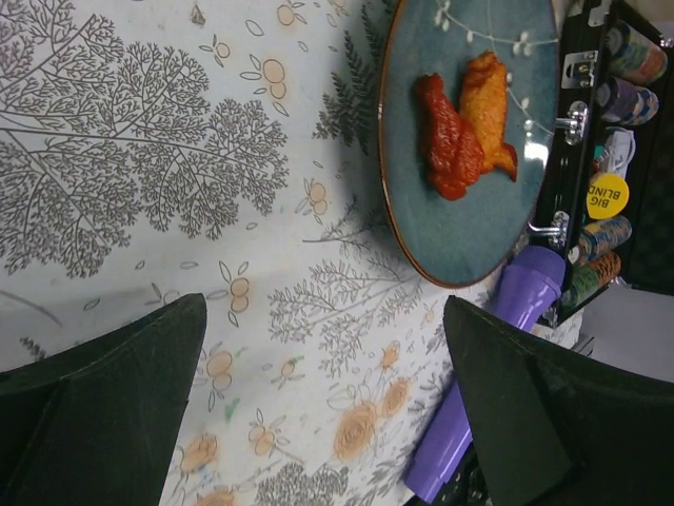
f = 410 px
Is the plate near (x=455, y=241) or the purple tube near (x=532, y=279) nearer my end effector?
plate
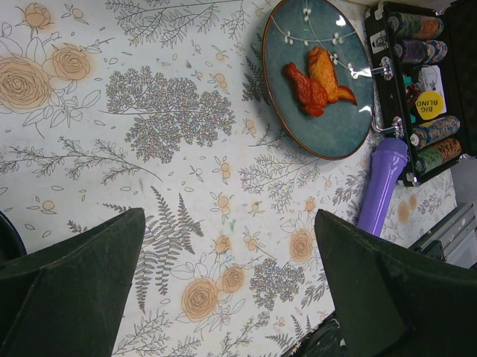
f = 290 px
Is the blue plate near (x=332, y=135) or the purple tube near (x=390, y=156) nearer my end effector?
blue plate
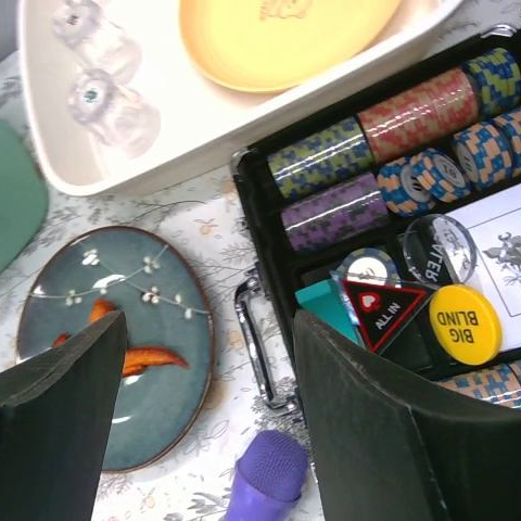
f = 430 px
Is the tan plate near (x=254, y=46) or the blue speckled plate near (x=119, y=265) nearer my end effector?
blue speckled plate
